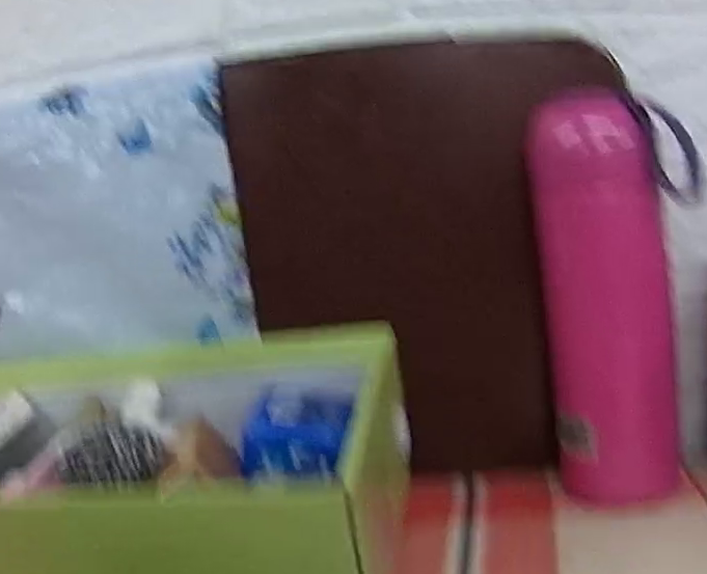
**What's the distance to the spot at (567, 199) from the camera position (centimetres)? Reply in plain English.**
Looks like 35.0 cm.

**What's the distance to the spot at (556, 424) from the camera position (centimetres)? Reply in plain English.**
Looks like 42.2 cm.

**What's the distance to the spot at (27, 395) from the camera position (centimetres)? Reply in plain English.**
Looks like 42.9 cm.

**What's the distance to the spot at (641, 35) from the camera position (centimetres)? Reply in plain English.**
Looks like 40.0 cm.

